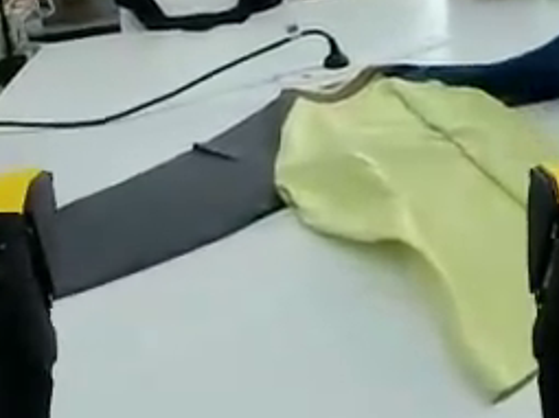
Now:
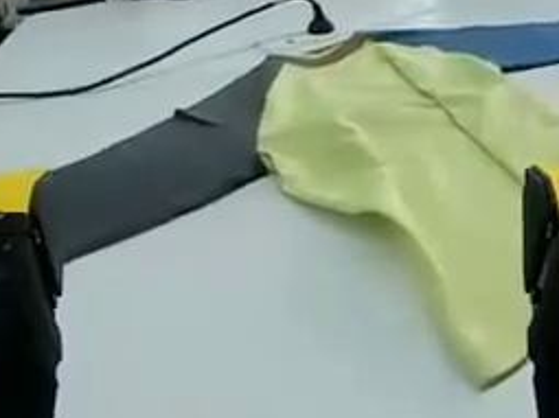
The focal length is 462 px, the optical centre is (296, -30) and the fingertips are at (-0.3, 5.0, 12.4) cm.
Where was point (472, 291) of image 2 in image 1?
[483, 311]
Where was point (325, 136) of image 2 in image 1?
[340, 169]
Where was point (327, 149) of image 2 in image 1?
[343, 182]
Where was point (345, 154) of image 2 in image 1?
[360, 185]
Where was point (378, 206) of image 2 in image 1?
[393, 234]
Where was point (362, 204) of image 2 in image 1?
[378, 232]
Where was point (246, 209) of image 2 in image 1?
[265, 240]
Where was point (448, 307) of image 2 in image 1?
[460, 328]
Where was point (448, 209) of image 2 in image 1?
[459, 234]
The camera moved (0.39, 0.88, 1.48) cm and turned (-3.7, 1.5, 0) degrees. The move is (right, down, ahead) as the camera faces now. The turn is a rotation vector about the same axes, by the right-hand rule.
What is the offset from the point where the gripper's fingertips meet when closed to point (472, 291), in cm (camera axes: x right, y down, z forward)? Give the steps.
Match in image 1: (483, 311)
Lens distortion: too large to triangulate
Depth ≈ 17.3 cm
Right of the camera ≈ 8.6 cm
Down from the camera ≈ 15.7 cm
From the fingertips = (right, down, depth) - fingertips = (8.6, 15.7, 17.3) - (-0.3, 5.0, 12.4) = (8.9, 10.7, 4.9) cm
Between the fingers? no
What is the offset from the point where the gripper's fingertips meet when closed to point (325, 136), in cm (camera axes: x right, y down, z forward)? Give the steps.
Match in image 1: (340, 169)
Lens distortion: too large to triangulate
Depth ≈ 34.2 cm
Right of the camera ≈ 2.2 cm
Down from the camera ≈ 12.9 cm
From the fingertips = (right, down, depth) - fingertips = (2.2, 12.9, 34.2) - (-0.3, 5.0, 12.4) = (2.5, 7.9, 21.8) cm
Between the fingers? no
